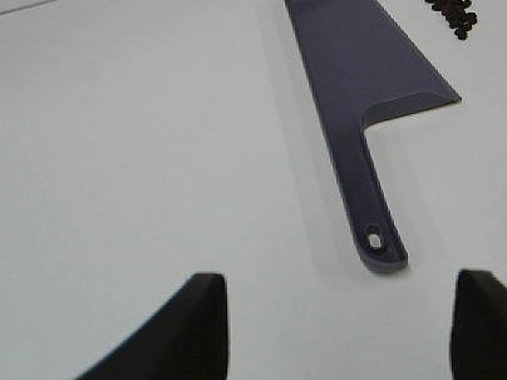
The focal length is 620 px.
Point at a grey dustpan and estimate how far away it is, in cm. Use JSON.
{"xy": [363, 95], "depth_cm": 51.9}
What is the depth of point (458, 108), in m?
0.505
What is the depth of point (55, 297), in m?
0.429
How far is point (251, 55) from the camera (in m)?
0.578
